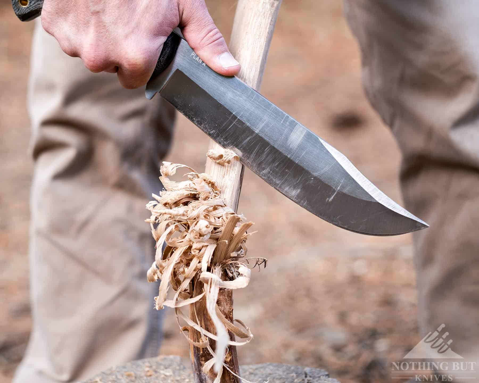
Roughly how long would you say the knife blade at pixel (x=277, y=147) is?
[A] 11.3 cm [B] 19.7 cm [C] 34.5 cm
B

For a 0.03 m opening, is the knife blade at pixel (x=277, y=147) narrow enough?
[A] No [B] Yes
A

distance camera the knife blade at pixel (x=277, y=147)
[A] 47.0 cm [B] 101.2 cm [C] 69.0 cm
A

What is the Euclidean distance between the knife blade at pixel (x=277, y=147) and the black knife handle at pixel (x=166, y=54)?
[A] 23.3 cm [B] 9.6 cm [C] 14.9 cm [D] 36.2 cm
B

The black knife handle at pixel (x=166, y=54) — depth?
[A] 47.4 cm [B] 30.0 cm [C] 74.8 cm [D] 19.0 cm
A

